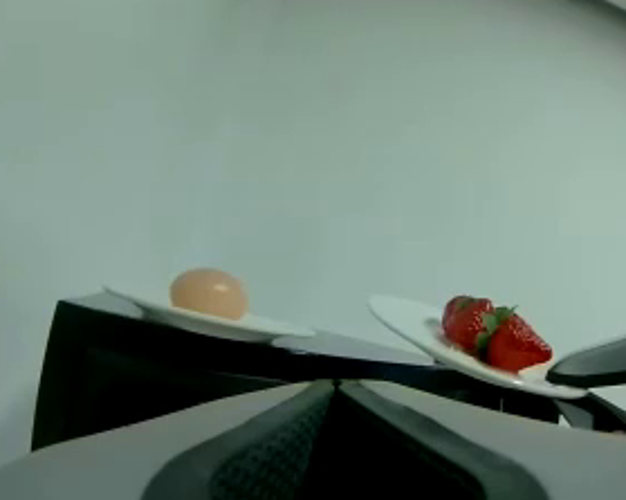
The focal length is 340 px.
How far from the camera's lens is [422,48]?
1016 millimetres

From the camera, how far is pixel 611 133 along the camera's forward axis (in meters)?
0.935

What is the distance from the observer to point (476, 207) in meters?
0.945

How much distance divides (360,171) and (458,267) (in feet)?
1.332

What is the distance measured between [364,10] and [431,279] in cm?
97.7

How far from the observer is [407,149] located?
979 millimetres

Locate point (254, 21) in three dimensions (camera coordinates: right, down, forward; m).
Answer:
(-0.215, -0.793, 1.025)

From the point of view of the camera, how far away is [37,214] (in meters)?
0.524

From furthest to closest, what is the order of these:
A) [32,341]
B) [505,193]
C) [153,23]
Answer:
[505,193]
[153,23]
[32,341]

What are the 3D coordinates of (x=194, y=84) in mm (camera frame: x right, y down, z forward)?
(-362, -490, 919)

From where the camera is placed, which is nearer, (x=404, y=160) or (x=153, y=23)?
(x=153, y=23)

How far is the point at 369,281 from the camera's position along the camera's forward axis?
3.096 feet

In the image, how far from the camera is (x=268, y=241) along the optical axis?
37.96 inches

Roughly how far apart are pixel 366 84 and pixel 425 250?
0.566m

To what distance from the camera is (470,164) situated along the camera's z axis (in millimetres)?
960

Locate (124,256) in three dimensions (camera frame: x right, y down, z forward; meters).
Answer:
(-0.462, 0.023, 0.783)

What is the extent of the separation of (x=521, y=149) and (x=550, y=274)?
0.415m

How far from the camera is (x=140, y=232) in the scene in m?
0.833

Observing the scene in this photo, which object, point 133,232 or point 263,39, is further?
point 263,39

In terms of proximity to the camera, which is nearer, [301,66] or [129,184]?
[129,184]

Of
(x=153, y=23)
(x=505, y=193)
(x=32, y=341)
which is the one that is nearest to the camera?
(x=32, y=341)

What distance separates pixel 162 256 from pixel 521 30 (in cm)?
150.0

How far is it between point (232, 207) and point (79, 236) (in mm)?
434
